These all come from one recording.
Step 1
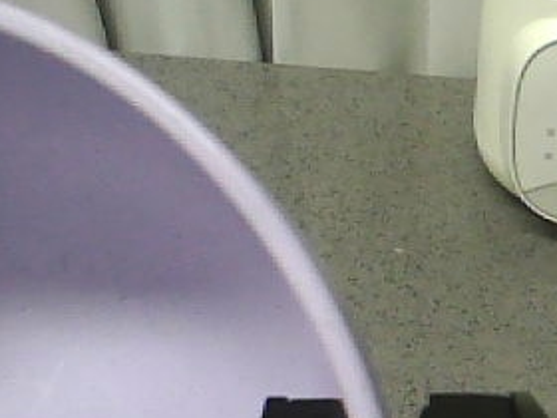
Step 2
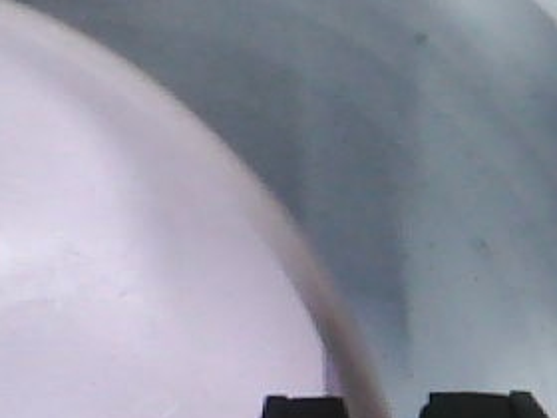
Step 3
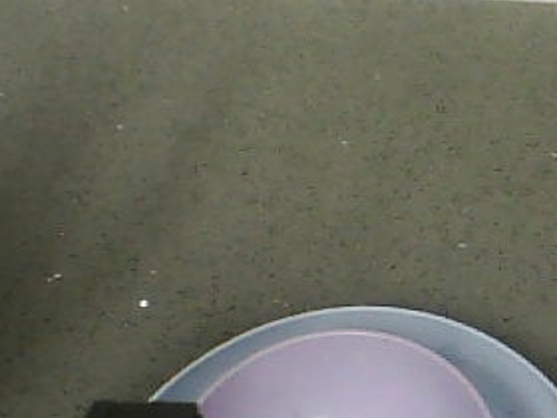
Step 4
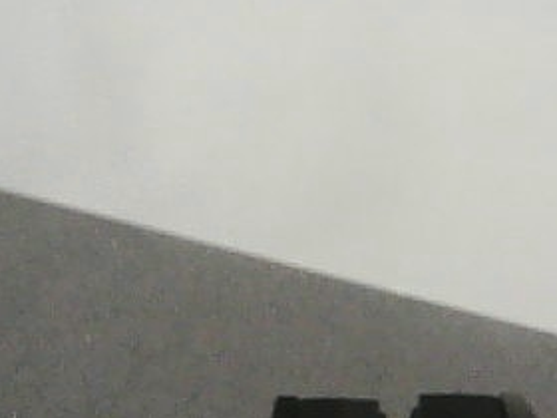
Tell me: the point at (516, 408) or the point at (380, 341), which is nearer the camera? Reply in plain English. That's the point at (516, 408).
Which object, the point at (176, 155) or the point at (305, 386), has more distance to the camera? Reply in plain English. The point at (176, 155) sits farther back.
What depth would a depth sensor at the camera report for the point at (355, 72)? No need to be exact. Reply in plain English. Approximately 703 millimeters.
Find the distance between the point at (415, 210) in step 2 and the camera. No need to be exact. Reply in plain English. Around 154 millimeters.
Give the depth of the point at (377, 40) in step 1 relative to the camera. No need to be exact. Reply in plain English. 751 millimeters from the camera.
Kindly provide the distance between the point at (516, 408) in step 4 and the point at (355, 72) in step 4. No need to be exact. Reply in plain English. They're about 606 millimeters apart.
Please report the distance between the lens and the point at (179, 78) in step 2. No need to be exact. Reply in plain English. Close to 165 millimeters.
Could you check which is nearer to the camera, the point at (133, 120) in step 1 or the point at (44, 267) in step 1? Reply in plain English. The point at (133, 120) in step 1 is in front.
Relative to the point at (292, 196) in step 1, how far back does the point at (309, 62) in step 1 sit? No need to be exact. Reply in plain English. The point at (309, 62) in step 1 sits 122 millimeters further back.
